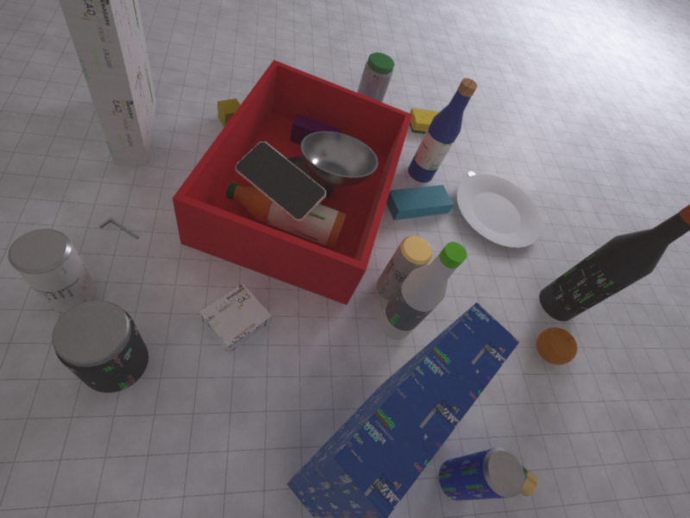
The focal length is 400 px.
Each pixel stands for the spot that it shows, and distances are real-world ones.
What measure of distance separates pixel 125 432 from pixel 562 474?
0.641 m

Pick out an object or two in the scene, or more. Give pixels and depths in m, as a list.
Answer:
- block [418, 202]: 0.823 m
- bottle [420, 293]: 0.561 m
- can [404, 264]: 0.624 m

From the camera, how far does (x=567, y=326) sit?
783 millimetres

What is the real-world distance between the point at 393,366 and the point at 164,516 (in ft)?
1.207

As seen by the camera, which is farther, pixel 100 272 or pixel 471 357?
pixel 100 272

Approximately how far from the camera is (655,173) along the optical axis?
1145 millimetres

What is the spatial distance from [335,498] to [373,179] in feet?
2.097

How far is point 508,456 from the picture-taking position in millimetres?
487

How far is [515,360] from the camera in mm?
716

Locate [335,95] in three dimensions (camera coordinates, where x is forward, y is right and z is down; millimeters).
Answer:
(822, -18, -333)

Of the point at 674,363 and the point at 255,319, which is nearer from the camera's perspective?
the point at 255,319

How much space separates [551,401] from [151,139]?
0.872m

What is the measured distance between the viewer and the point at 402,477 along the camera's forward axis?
291 millimetres

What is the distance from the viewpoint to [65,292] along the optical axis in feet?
1.766

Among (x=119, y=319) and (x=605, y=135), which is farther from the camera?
(x=605, y=135)

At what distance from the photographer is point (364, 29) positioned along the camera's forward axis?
1184 millimetres

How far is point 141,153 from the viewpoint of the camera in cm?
72.1

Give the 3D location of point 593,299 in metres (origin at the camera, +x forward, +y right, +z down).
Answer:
(0.707, 0.436, 0.070)
